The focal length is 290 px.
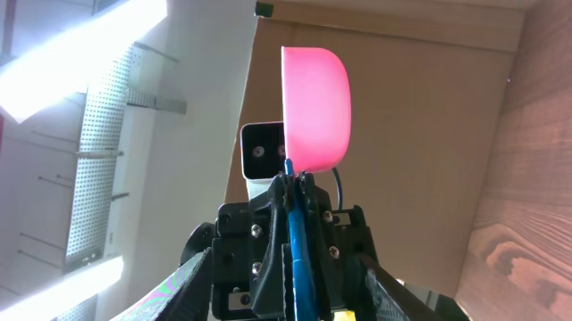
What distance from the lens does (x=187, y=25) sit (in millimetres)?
2306

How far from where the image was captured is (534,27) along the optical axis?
0.684 meters

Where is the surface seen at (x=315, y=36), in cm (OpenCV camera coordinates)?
(9.7, -37.4, 87.0)

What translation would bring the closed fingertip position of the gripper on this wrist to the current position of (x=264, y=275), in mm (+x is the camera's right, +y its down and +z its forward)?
(-8, 17, 36)

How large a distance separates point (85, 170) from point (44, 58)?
77.7 cm

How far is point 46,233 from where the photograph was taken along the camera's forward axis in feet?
6.560

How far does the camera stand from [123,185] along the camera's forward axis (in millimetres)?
2277

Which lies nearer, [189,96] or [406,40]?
[406,40]

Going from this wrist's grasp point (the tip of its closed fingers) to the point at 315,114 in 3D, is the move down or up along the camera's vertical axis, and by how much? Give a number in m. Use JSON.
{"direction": "up", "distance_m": 0.057}

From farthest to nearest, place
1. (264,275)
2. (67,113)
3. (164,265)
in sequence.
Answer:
1. (164,265)
2. (67,113)
3. (264,275)

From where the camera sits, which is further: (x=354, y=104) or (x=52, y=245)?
(x=52, y=245)

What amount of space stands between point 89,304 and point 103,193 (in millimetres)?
1080

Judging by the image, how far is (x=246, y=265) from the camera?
176 mm

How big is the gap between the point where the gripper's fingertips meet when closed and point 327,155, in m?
0.067

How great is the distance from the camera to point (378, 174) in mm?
826

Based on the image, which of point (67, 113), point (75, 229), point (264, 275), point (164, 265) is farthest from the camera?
point (164, 265)

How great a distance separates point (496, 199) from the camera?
679 mm

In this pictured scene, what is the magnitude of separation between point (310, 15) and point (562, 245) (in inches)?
31.36

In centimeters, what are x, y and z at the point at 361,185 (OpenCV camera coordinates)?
(22.7, 7.2, 83.7)

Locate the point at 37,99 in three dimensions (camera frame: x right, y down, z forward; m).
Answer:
(-1.278, -0.317, 1.492)

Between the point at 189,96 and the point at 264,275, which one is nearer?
the point at 264,275

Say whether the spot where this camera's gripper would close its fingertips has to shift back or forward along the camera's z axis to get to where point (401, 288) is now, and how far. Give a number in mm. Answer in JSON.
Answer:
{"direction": "back", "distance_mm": 26}

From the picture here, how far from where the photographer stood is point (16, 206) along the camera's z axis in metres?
2.056

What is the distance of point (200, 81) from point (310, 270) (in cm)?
240.9

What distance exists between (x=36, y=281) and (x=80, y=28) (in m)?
1.794

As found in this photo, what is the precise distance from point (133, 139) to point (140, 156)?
17.7 cm

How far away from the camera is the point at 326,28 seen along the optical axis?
0.862 meters
